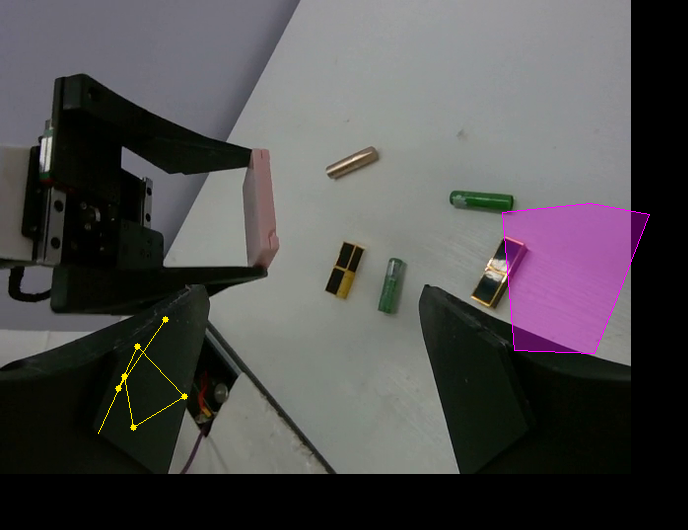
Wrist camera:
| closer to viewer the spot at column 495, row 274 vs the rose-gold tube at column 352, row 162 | The spot at column 495, row 274 |
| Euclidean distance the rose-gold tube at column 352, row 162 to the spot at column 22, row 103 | 0.525 metres |
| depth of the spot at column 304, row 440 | 0.510 metres |
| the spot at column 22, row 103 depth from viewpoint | 0.602 metres |
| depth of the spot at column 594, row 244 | 0.372 metres |
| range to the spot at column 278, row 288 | 0.609 metres |
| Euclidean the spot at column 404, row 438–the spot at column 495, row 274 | 0.207 metres |
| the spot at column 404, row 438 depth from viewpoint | 0.429 metres |
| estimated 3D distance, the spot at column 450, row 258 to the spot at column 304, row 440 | 0.304 metres |
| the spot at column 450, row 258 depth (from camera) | 0.455 metres |
